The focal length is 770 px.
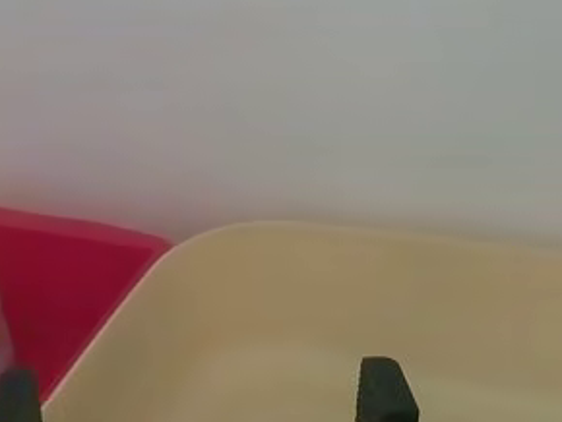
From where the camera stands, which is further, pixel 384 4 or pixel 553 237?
pixel 553 237

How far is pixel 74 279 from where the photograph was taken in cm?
38.4

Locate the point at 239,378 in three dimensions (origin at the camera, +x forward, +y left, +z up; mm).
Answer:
(381, 21, -83)

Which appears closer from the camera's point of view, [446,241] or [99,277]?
[446,241]

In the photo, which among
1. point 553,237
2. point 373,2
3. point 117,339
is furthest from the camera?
point 553,237

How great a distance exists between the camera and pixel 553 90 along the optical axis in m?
0.332

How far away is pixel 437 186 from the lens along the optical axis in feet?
1.212

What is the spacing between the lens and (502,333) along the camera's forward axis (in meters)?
0.355

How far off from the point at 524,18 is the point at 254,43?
0.114 meters

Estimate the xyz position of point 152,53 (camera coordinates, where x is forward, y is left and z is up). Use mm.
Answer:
(373, 64, 78)

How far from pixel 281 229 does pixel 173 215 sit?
8.4 centimetres

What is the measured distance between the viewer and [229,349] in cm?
38.4

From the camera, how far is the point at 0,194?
45.0cm

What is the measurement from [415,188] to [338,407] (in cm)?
10.9

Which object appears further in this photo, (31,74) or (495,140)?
(31,74)

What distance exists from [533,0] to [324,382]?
0.194 m

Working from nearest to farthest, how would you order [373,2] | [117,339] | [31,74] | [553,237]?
1. [117,339]
2. [373,2]
3. [553,237]
4. [31,74]

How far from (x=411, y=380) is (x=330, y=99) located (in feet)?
0.454

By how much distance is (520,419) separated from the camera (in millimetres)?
359

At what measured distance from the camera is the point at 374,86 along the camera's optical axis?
0.352 metres

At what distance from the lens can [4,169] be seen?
17.28 inches

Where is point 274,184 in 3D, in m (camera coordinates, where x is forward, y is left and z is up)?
(0.393, 0.004, 0.013)

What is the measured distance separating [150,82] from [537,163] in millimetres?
184
